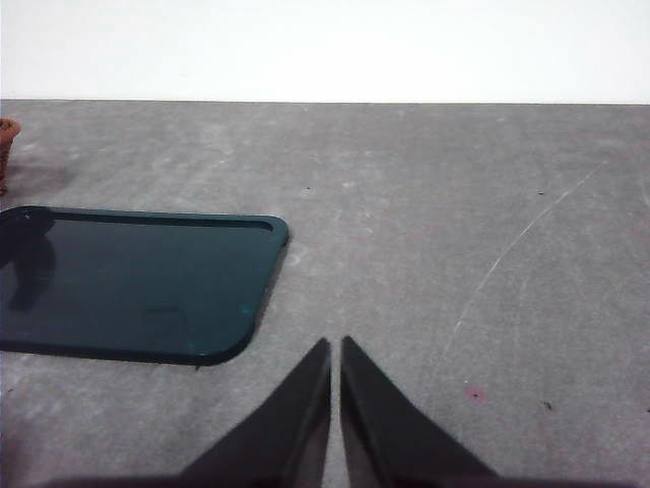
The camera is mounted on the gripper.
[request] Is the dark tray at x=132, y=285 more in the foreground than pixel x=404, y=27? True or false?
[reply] true
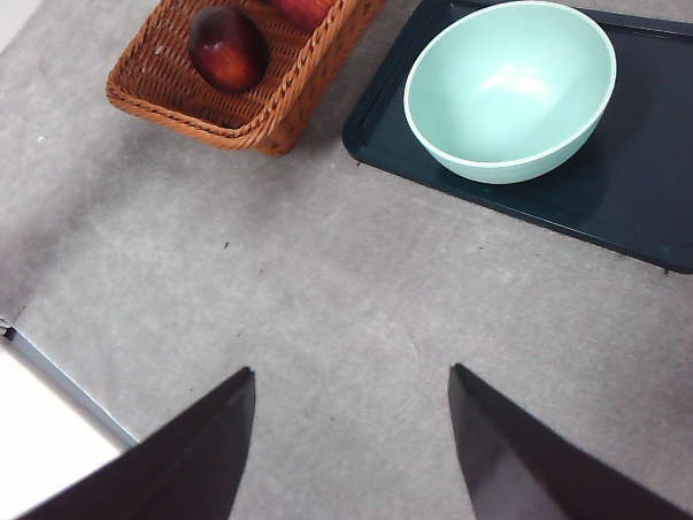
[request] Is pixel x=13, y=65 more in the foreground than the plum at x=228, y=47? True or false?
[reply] false
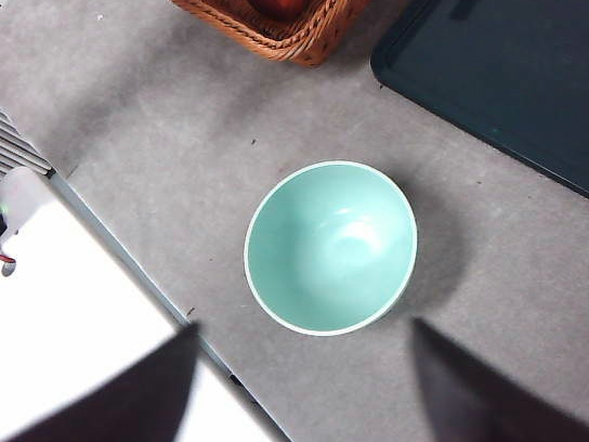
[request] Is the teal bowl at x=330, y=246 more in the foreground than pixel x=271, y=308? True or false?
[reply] false
